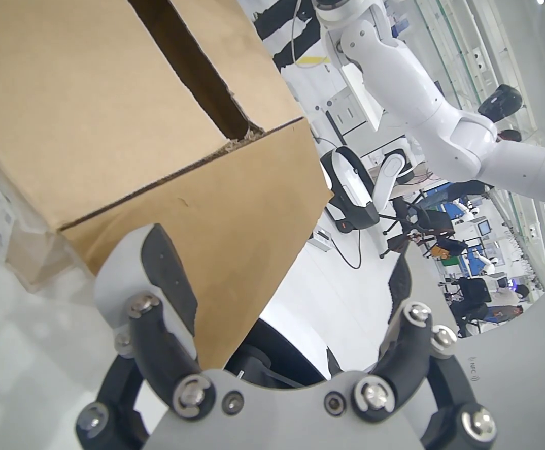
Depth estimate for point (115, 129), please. ~12.5 cm.
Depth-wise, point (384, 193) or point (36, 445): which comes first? Point (36, 445).
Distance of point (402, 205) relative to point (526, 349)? ~249.6 cm.
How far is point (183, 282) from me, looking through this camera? ~10.4 cm.
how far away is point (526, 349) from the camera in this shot ~28.5 cm.
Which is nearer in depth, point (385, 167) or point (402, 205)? Point (385, 167).
